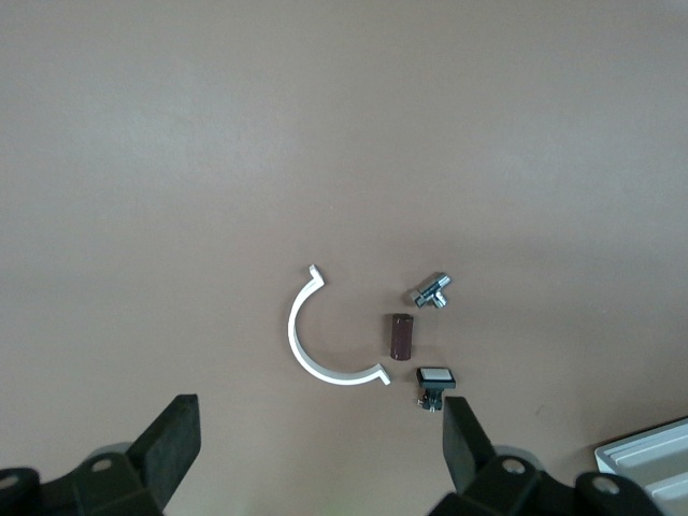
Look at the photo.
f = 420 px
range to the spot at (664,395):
0.640 m
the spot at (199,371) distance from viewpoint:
0.598 m
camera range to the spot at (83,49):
0.512 m
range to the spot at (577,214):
0.582 m
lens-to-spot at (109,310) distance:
0.576 m
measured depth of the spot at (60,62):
0.514 m
